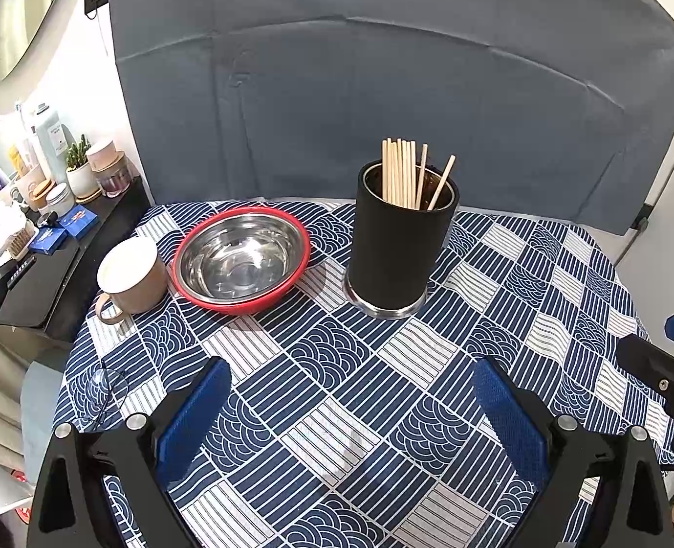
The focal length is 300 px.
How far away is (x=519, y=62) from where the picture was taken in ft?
1.01

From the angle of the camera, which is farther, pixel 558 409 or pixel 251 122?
pixel 251 122

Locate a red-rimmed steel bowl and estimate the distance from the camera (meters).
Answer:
(244,261), 0.407 meters

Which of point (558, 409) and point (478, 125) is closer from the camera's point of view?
point (558, 409)

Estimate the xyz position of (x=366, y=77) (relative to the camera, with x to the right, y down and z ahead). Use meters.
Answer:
(0.039, -0.280, 0.362)

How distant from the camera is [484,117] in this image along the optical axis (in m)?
0.39

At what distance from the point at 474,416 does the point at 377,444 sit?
0.383 feet

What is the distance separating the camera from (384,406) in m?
0.30

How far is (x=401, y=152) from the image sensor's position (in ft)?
1.04

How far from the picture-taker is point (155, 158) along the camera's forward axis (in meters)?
0.46

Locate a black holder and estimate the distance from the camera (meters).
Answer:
[397,244], 0.295 meters

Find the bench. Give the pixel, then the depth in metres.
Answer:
(351,395), 0.308 metres

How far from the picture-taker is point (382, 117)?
16.16 inches

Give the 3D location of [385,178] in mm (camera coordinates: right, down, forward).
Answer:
(54, -108, 327)

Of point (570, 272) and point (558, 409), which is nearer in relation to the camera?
point (558, 409)

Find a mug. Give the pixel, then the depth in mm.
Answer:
(131,276), 319 mm

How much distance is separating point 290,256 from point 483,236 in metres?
0.34

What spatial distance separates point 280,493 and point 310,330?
0.19 m

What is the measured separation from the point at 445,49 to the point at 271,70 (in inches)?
9.86

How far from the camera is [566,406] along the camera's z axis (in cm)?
28.1

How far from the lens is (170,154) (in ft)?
1.48
